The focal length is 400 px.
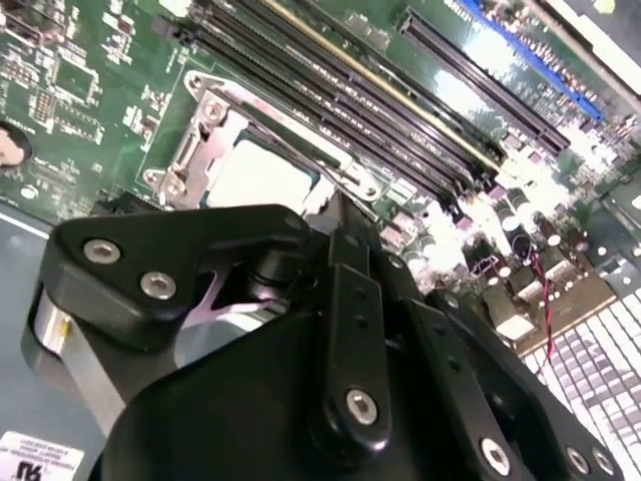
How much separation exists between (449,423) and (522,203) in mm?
151

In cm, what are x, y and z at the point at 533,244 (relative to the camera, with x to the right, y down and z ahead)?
(10.8, 0.3, 19.9)

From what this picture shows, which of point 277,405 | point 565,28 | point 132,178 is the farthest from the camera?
point 132,178

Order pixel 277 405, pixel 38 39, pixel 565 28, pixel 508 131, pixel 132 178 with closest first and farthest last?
pixel 277 405
pixel 565 28
pixel 38 39
pixel 508 131
pixel 132 178

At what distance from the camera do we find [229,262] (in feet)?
0.33

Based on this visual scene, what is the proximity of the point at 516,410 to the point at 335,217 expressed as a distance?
7.9 cm

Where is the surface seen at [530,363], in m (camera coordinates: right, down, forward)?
(0.113, 0.067, 0.210)

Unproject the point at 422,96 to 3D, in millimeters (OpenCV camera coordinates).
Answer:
(44, -60, 168)

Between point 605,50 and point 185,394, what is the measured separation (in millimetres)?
117

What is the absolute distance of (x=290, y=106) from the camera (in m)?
0.17

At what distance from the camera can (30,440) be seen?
0.16 meters

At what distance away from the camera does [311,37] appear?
15.6 centimetres

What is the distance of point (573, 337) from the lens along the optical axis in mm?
196

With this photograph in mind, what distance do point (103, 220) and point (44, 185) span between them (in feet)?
0.53

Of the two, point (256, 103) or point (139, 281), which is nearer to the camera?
point (139, 281)

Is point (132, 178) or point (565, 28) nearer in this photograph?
point (565, 28)

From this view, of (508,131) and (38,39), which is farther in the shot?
(508,131)

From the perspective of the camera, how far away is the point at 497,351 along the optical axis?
0.11 meters

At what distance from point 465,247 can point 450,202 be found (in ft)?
0.13

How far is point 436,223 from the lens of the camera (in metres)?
0.21

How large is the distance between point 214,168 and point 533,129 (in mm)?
142

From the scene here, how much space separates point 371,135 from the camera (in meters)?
0.18

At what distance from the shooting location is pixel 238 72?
0.542ft
